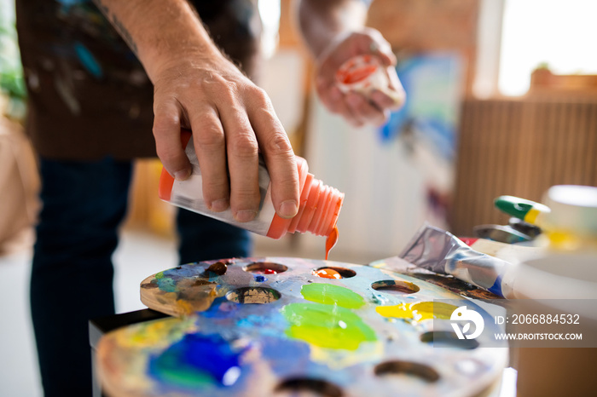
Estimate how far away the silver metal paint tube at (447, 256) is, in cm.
55.5
